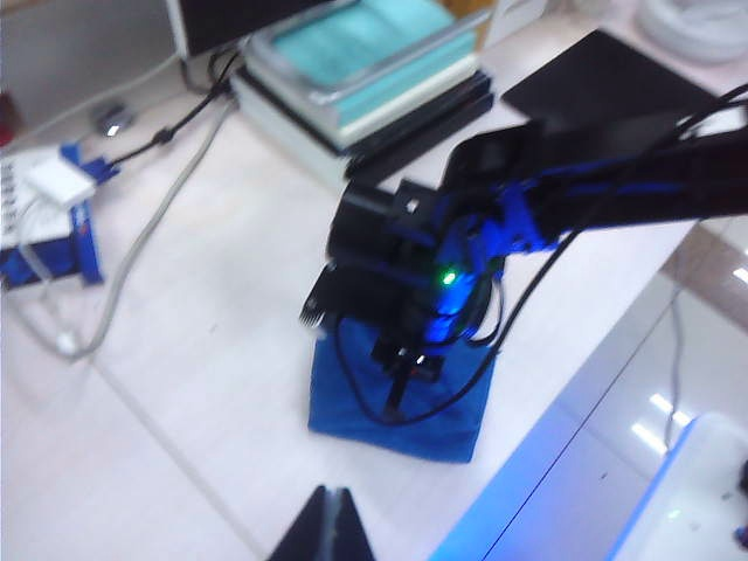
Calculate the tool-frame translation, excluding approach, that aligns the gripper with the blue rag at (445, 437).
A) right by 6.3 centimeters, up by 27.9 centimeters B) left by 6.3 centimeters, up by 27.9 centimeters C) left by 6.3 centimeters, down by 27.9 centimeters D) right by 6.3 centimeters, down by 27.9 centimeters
D)
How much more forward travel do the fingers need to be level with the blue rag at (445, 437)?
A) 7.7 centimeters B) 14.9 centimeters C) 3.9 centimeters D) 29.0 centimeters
D)
